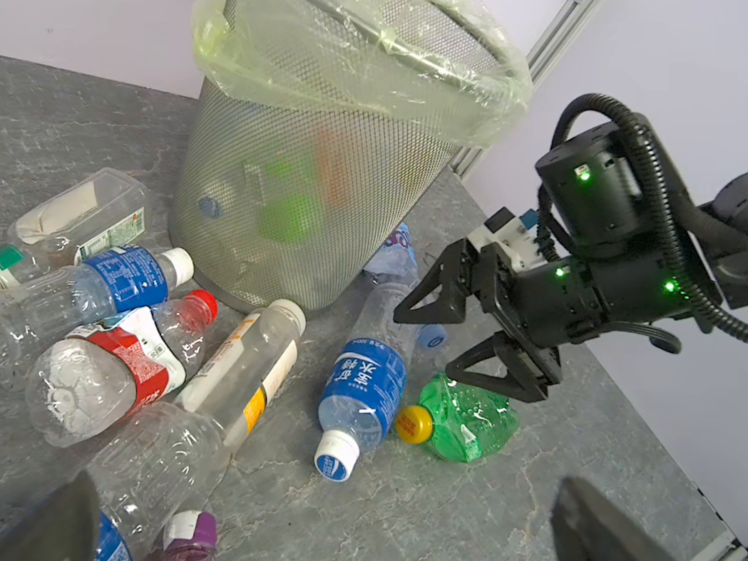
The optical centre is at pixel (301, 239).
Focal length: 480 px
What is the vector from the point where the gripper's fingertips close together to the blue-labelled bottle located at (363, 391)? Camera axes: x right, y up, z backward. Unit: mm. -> (43, -68, -304)
